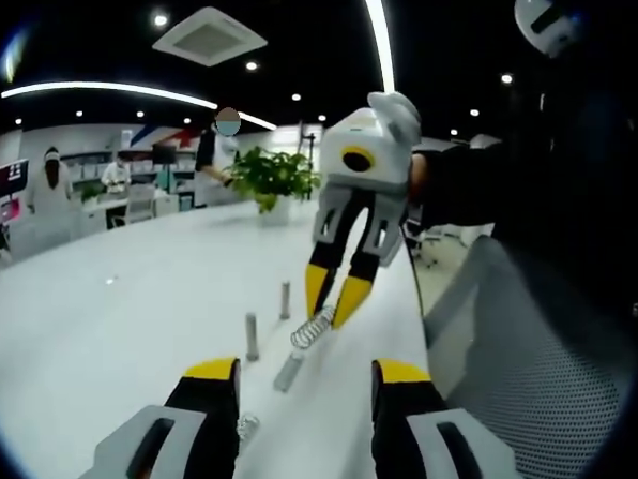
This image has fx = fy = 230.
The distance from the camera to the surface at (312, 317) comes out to 7.2 in.
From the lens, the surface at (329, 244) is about 7.9 in away.
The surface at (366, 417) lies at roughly 6.3 in from the camera.
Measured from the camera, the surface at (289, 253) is 24.0 in away.
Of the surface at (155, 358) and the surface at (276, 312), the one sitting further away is the surface at (276, 312).
